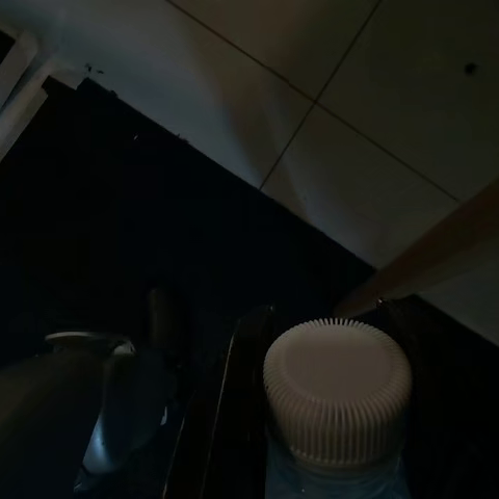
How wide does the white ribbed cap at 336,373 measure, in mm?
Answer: About 24 millimetres.
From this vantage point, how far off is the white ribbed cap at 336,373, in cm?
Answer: About 7.1 centimetres.
